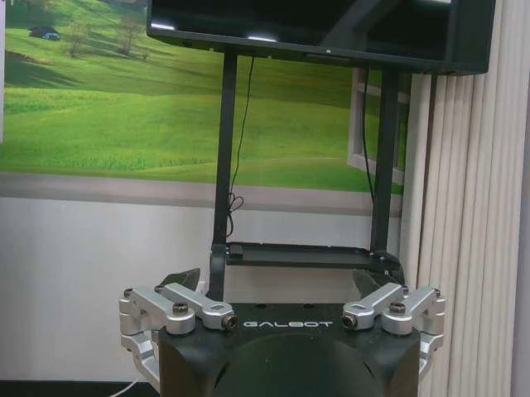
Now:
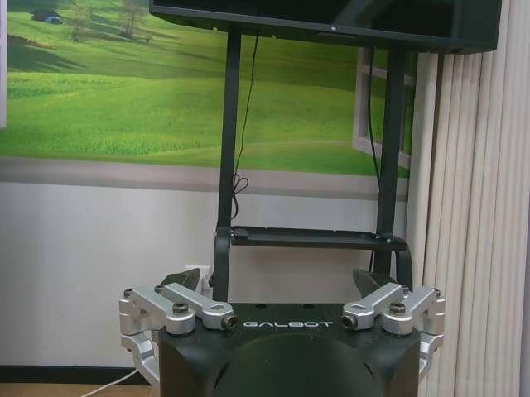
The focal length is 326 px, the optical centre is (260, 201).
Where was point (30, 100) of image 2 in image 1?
[27, 116]
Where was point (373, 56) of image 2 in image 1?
[368, 76]
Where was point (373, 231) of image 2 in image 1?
[367, 247]
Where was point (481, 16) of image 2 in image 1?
[473, 40]
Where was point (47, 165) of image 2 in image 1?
[44, 181]
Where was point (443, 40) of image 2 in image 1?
[436, 63]
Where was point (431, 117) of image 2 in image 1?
[425, 136]
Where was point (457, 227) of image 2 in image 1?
[449, 244]
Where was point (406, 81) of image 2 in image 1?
[400, 99]
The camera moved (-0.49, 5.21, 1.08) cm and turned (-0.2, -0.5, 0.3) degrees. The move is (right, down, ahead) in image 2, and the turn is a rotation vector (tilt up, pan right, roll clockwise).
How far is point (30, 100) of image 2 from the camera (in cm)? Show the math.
In image 1: (27, 116)
Lens distortion: small
Corrected for the turn = (27, 116) rotated by (0.2, 0.5, -0.3) degrees = (31, 117)
Disparity in y = 117 - 100 = 17 px
Pixels from centre = 117 - 201 = -84 px
Depth = (focal length · move down - pixels from centre · move ahead) / disparity = (326 · 5.21 - (-84) · 1.08) / 17 = (1698.46 - (-90.72)) / 17 = 1789.18 / 17 = 105.2 cm
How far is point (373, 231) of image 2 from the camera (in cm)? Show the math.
In image 1: (367, 247)
Lens distortion: small
Corrected for the turn = (367, 247) rotated by (0.2, 0.5, -0.3) degrees = (370, 245)
Disparity in y = 245 - 231 = 14 px
Pixels from centre = 245 - 201 = 44 px
Depth = (focal length · move down - pixels from centre · move ahead) / disparity = (326 · 5.21 - 44 · 1.08) / 14 = (1698.46 - 47.52) / 14 = 1650.94 / 14 = 117.9 cm
